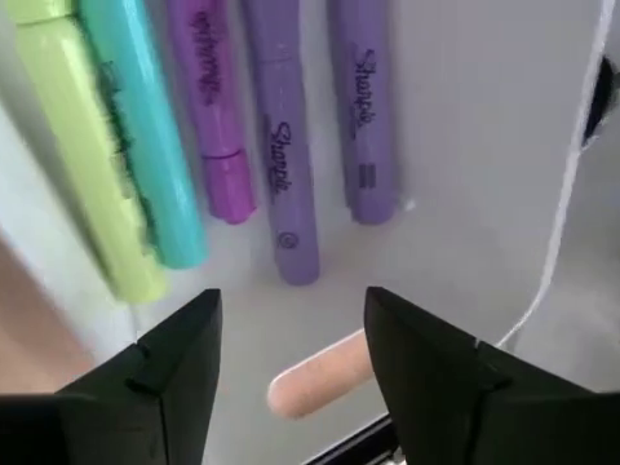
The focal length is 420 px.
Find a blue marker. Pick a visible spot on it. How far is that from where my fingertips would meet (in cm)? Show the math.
Where the fingertips would meet: pixel (296, 305), depth ~ 10.9 cm
Blue marker: pixel (128, 34), depth ~ 10.9 cm
Forward = object depth - fingertip depth = 10.9 - 10.9 = 0.0 cm
Right of the fingertips ~ -4.4 cm
Down from the fingertips ~ -7.1 cm
Straight-line distance = sqrt(forward**2 + right**2 + down**2) = sqrt(0.0**2 + (-4.4)**2 + (-7.1)**2) = 8.4 cm
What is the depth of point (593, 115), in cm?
16.4
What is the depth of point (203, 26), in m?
0.114
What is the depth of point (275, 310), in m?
0.175
